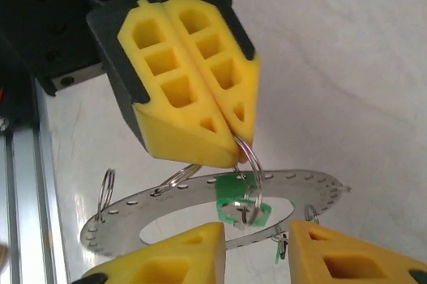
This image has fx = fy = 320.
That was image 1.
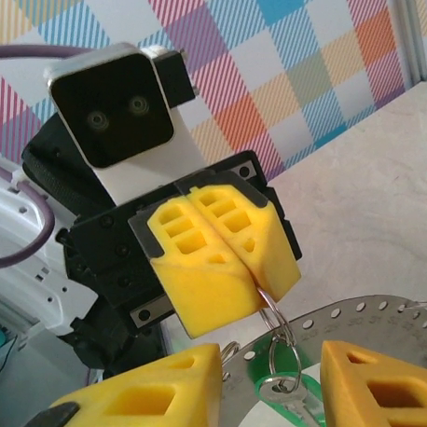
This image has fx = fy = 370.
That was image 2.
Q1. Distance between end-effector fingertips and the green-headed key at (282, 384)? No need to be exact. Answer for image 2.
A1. 5 cm

